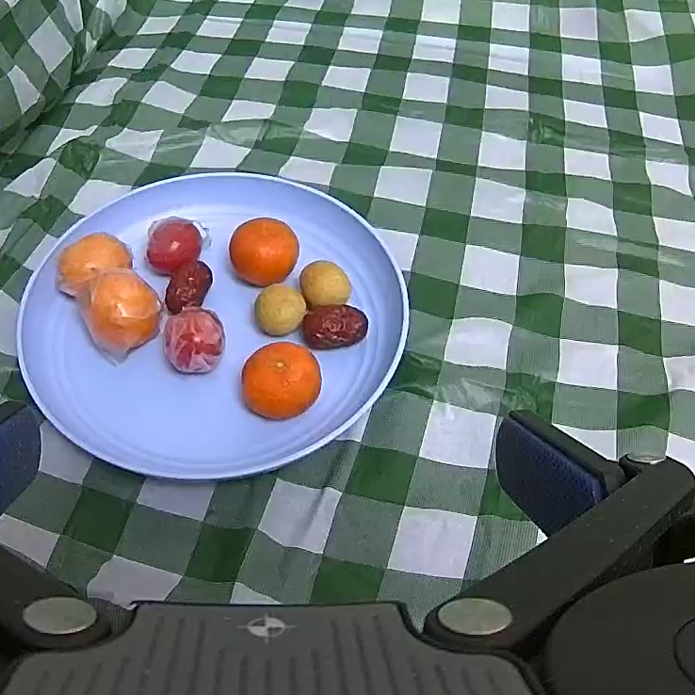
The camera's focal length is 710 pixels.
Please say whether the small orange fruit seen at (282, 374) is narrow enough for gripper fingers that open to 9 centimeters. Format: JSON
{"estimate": true}
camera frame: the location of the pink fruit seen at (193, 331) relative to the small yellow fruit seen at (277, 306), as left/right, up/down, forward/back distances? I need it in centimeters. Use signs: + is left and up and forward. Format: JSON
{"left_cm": 4.0, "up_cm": -1.1, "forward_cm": -1.7}
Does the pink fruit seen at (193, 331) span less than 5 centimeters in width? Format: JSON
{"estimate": true}
